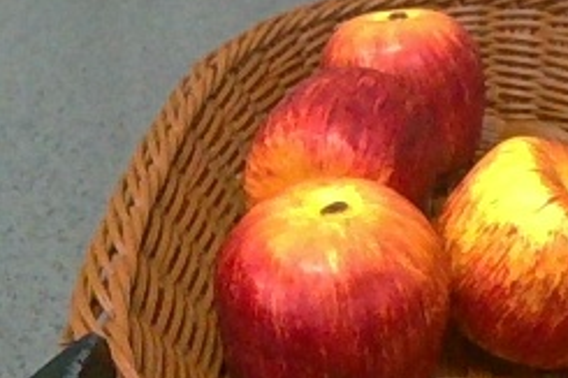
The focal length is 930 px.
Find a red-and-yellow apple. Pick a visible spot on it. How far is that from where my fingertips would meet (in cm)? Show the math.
Where the fingertips would meet: pixel (486, 349), depth: about 10.2 cm
Red-and-yellow apple: pixel (330, 274), depth: about 23.8 cm
Ahead = object depth - fingertip depth = 23.8 - 10.2 = 13.6 cm
Right of the fingertips: about -2.8 cm
Down from the fingertips: about 0.9 cm
Total distance = sqrt(ahead^2 + right^2 + down^2) = sqrt(13.6^2 + (-2.8)^2 + 0.9^2) = 13.9 cm
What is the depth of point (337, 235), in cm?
24.6
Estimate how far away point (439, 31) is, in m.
0.366
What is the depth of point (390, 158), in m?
0.295
